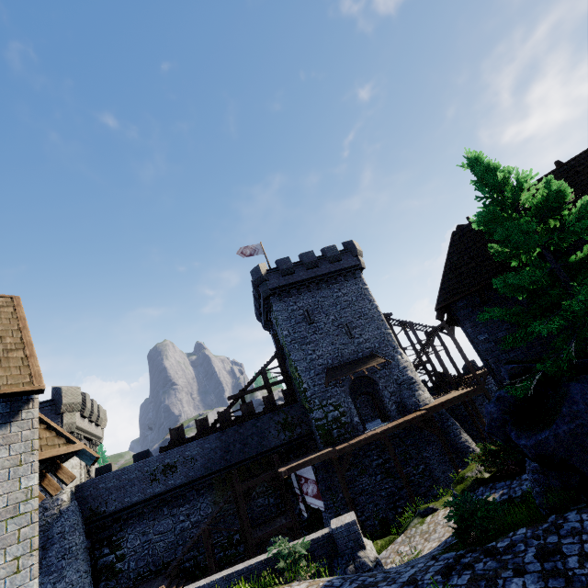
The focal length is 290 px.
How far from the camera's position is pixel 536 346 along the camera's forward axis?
10445mm

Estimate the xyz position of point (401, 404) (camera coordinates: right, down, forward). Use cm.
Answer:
(903, 934, 2480)

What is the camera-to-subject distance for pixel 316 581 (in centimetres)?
787

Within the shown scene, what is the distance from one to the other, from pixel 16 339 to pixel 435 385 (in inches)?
1348

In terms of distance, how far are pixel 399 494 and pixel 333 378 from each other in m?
9.10

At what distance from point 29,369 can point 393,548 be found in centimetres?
1588

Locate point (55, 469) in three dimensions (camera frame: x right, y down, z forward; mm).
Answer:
(-5173, 3797, 6379)

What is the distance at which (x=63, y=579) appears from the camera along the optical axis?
1744cm

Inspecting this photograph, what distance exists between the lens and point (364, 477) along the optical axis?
21.7 metres

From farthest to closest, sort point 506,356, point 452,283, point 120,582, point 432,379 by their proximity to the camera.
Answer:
point 432,379 > point 120,582 > point 452,283 > point 506,356

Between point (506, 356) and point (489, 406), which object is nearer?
point (489, 406)

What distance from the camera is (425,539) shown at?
12.5 metres

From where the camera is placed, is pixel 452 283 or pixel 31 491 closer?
pixel 31 491

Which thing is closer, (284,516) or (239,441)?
(284,516)

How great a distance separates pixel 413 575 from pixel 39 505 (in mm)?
23835

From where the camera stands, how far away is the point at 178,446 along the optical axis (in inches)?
915

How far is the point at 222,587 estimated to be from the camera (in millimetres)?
10703

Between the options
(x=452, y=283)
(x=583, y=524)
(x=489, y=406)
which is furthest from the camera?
(x=452, y=283)

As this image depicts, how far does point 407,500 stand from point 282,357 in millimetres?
15021

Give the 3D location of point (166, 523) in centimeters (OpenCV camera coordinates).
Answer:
(-924, 1665, 2136)

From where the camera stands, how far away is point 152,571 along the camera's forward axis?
2009cm

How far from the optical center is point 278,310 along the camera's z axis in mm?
27688

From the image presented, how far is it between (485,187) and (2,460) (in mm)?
13590
